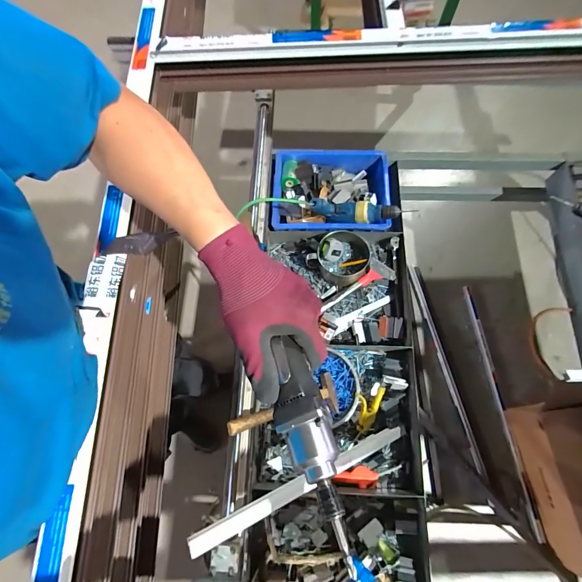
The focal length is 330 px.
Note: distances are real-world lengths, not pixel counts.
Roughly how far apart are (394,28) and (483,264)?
1.28 meters

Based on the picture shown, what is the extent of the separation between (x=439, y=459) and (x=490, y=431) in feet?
0.83

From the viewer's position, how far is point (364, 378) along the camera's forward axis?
0.91m

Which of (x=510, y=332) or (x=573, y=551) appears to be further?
(x=510, y=332)

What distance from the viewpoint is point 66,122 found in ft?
0.90

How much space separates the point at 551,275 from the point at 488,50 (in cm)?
136.6

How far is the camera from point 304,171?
98.4cm

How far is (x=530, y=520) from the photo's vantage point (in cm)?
121.5

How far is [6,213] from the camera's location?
9.47 inches

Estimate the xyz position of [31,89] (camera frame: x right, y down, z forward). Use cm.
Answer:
(-19.2, -14.9, 24.1)

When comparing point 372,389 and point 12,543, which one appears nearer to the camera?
point 12,543

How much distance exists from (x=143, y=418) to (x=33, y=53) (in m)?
0.45

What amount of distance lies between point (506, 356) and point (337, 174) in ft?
3.62

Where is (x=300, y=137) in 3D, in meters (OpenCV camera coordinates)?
(0.055, -0.860, 1.832)

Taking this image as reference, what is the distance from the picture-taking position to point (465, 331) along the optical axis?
1.45 m

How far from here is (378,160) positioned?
1.01 metres

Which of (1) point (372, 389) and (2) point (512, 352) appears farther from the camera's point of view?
(2) point (512, 352)

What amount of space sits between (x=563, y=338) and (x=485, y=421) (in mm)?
503

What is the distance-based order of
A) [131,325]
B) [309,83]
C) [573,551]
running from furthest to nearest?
1. [573,551]
2. [309,83]
3. [131,325]

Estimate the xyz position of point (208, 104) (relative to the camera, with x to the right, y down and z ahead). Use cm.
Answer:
(-37.8, -85.9, 150.5)

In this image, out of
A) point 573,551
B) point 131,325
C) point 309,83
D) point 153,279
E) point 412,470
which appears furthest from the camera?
point 573,551

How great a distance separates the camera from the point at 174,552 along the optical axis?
1133 millimetres

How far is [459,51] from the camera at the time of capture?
58.4 cm
